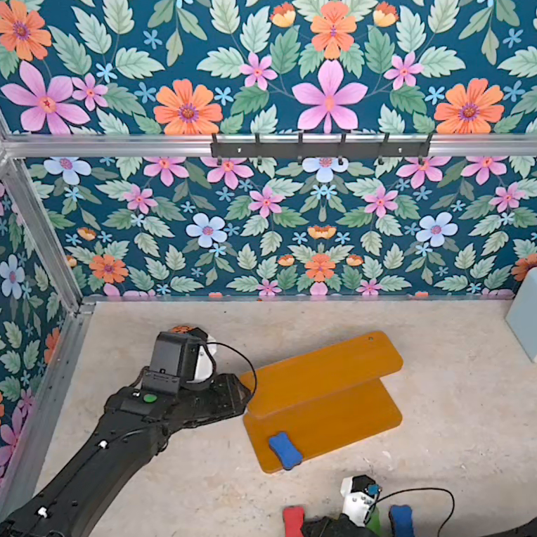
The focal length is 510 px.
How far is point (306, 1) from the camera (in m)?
0.78
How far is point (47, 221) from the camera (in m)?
1.10
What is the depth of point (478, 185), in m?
1.04
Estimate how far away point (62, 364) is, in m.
1.16
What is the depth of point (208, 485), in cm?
93.9
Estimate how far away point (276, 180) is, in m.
1.03
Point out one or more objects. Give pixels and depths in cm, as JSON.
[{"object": "black hook rail", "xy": [258, 149], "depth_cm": 93.6}]
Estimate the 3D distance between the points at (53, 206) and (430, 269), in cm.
84.4
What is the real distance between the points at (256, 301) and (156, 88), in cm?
51.3
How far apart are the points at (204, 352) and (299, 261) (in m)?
0.54
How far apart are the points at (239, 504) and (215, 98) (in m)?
0.72
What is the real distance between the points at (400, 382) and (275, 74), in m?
0.63
